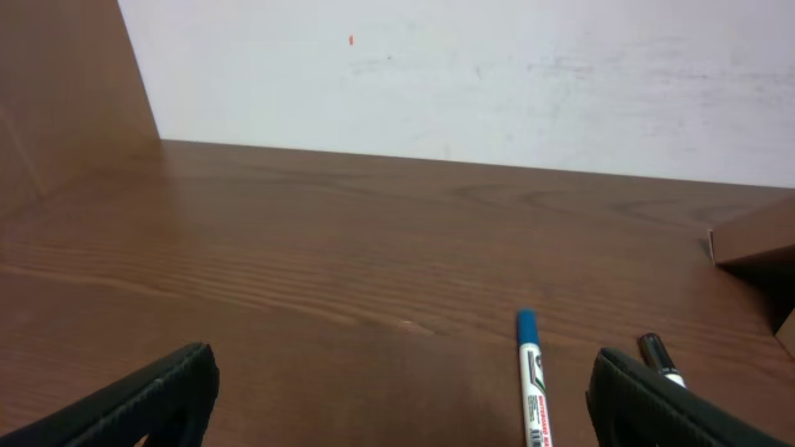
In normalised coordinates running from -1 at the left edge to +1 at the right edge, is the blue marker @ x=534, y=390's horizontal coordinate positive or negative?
positive

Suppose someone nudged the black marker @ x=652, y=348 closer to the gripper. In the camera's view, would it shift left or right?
left

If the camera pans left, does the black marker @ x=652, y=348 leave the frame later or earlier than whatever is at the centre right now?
earlier

